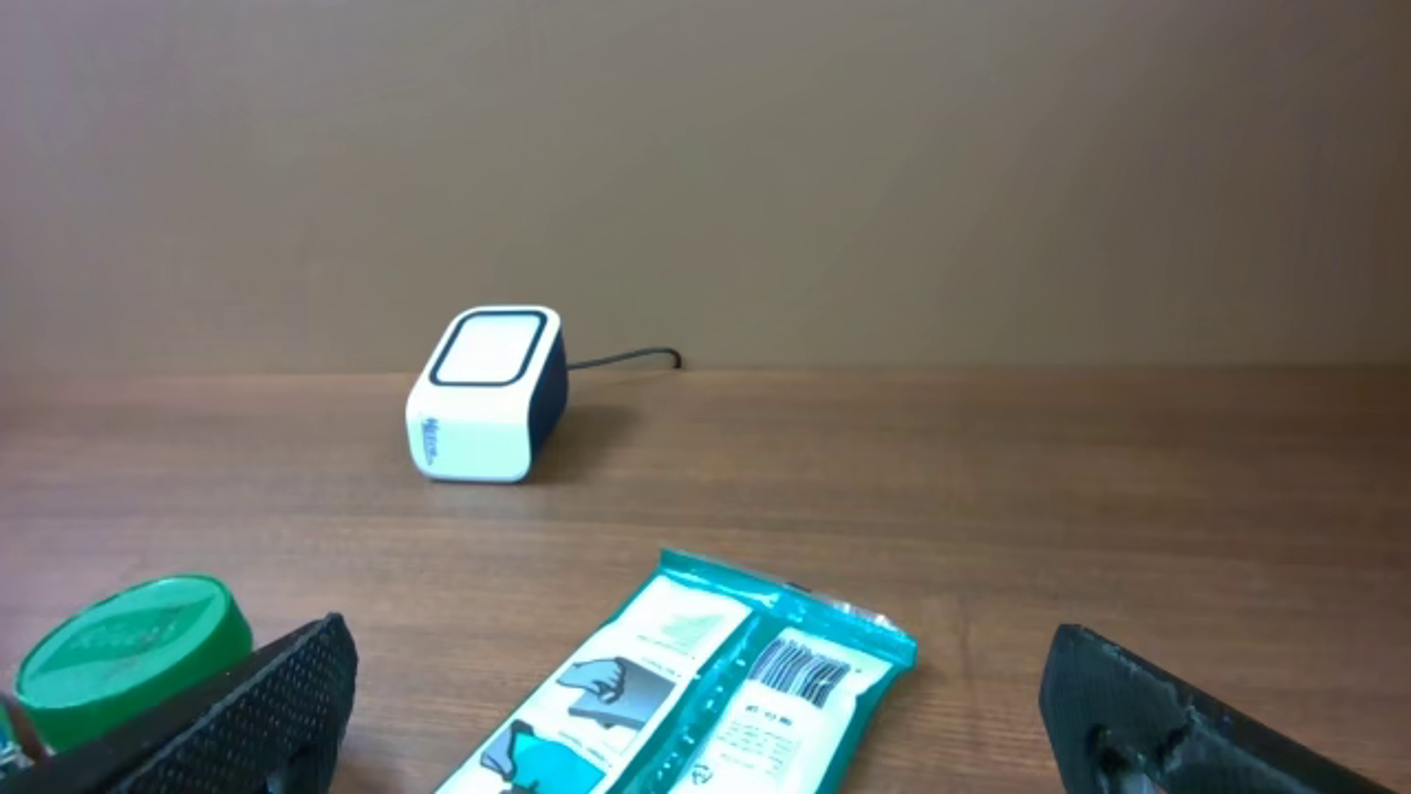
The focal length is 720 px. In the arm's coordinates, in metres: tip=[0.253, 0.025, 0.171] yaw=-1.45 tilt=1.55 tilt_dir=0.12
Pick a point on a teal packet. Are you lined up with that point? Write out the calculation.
Teal packet: pixel (713, 698)
Where the gripper would land, going straight down: below the picture
Error right in the picture ~ -0.005 m
Error up in the picture ~ 0.138 m
Picture right, in the arm's axes = (cos(yaw), sin(yaw)) = (cos(-1.45), sin(-1.45)) = (0.121, -0.993)
Picture up, in the arm's axes = (-sin(yaw), cos(yaw)) = (0.993, 0.121)
Move = error right * picture right + error up * picture up = -0.005 * (0.121, -0.993) + 0.138 * (0.993, 0.121) = (0.136, 0.022) m
New position = tip + move = (0.253, 0.025) + (0.136, 0.022) = (0.389, 0.047) m
Length of the move = sqrt(0.136**2 + 0.022**2) = 0.138 m
Lined up (within 0.02 m)? 0.138 >= 0.02, so no
